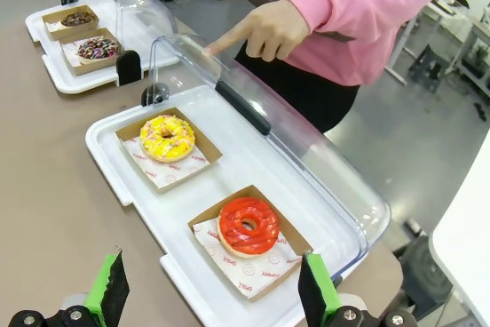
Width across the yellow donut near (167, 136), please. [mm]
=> 93 mm
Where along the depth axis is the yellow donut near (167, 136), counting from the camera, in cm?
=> 55.2 cm
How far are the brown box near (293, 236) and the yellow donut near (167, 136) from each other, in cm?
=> 26.9 cm
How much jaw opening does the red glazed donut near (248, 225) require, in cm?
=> 9.0 cm
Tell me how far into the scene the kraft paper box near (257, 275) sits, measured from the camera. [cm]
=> 44.0 cm
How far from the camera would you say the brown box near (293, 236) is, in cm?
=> 46.8 cm
